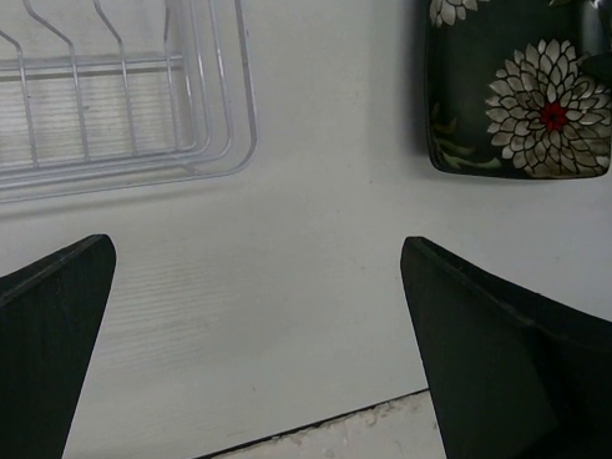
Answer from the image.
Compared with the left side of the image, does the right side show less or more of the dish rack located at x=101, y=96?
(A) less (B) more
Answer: (A)
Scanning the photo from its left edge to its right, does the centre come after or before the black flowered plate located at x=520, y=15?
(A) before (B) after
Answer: (A)
